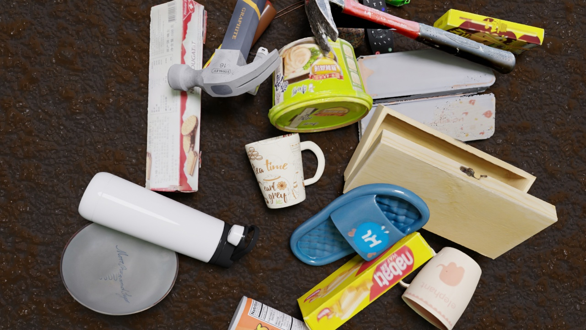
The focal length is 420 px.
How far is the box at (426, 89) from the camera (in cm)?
65.5
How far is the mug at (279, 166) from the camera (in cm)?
63.0
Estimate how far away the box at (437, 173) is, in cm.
60.1
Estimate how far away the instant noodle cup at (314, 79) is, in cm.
59.5
